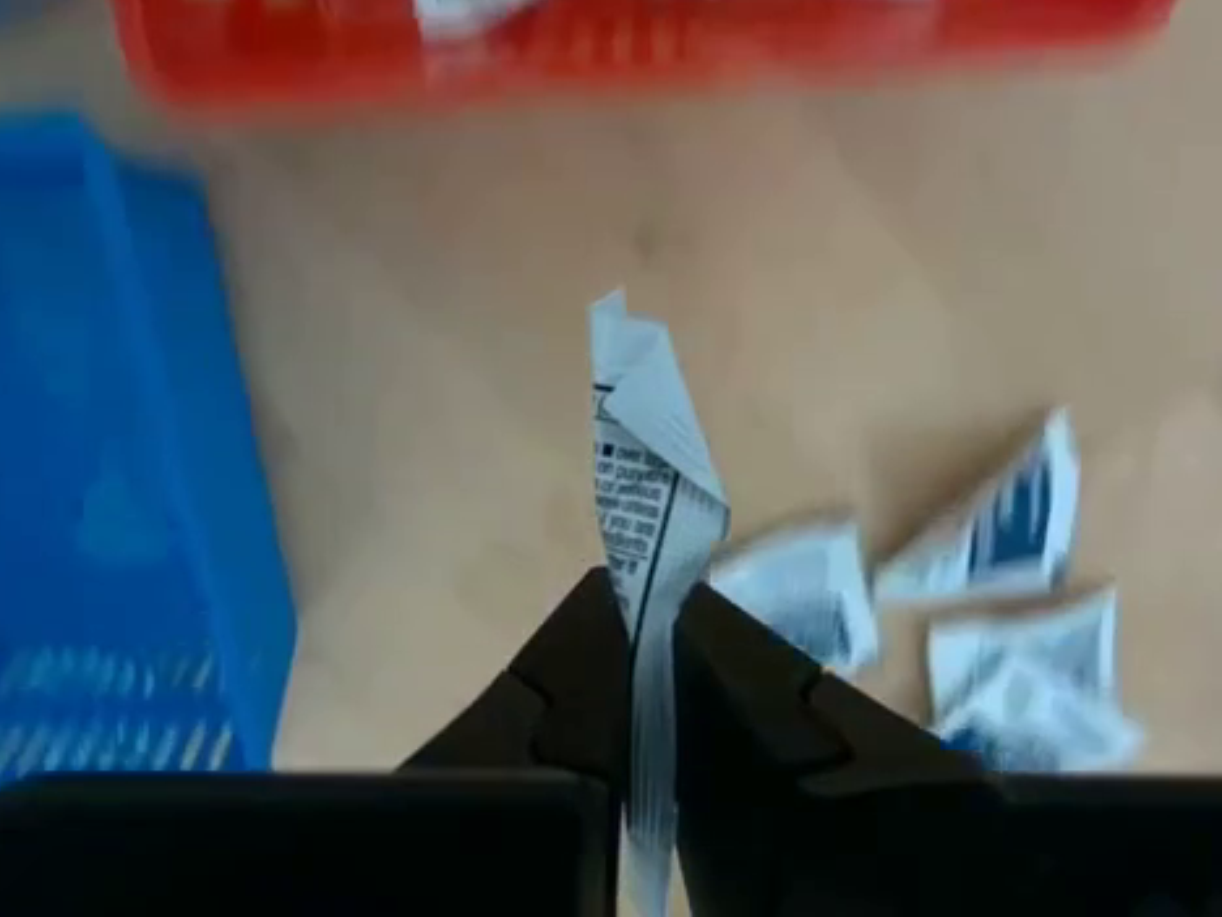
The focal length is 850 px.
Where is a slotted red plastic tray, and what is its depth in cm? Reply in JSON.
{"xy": [238, 40], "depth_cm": 14.4}
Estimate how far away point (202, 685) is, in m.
0.225
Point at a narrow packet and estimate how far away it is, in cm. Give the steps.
Pixel: (1069, 638)
Edge pixels: (927, 665), (1114, 641)
Apparent size = √((1114 − 927)² + (665 − 641)²) = 189 px
Physical size ≈ 4.9 cm
Depth = focal length × physical size / apparent size = 850 × 4.9 / 189 = 22.0 cm
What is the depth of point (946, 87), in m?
0.173
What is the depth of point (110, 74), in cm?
18.2
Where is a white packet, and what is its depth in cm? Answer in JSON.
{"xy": [993, 549], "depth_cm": 21.1}
